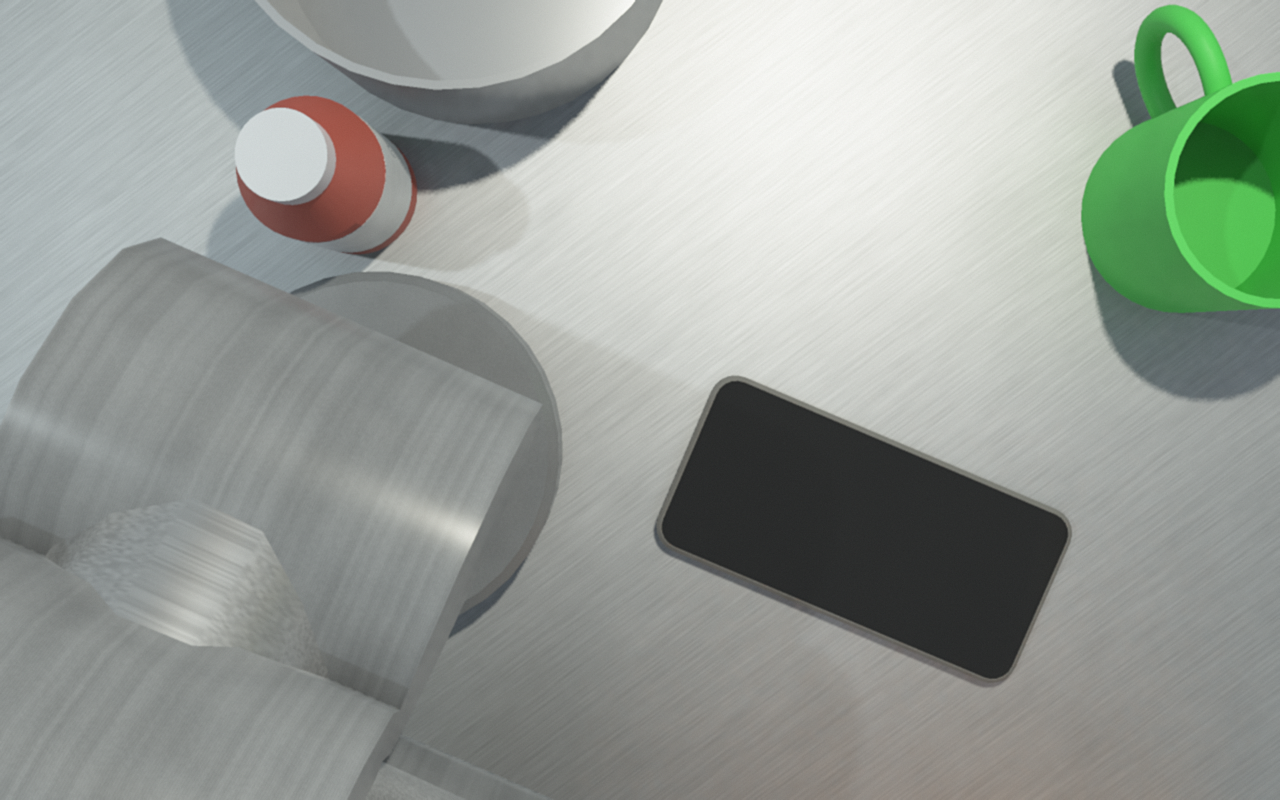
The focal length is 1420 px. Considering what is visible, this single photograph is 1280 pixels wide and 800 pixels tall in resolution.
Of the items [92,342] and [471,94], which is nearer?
[92,342]

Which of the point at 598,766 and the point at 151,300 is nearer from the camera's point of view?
the point at 151,300

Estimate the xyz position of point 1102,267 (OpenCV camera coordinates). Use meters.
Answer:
(0.187, -0.053, 0.572)

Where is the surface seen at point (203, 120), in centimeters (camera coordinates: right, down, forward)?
(-17.8, -11.4, 57.7)

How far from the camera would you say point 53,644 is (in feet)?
1.00

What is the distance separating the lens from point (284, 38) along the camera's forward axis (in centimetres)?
57.6

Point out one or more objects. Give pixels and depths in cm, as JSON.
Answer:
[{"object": "phone", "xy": [863, 529], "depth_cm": 57.6}]

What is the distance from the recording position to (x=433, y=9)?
1.874 feet

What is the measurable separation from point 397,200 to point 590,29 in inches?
4.28

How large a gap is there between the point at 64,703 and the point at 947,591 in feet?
1.22

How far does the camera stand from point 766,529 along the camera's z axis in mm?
576

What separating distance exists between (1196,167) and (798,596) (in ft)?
0.78

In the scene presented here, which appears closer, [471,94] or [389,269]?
[471,94]

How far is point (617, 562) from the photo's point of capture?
585 mm

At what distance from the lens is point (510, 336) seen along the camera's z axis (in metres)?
0.55

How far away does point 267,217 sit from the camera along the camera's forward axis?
0.49 meters

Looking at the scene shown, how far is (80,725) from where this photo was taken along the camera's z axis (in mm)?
295

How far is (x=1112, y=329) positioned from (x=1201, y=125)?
3.50 inches
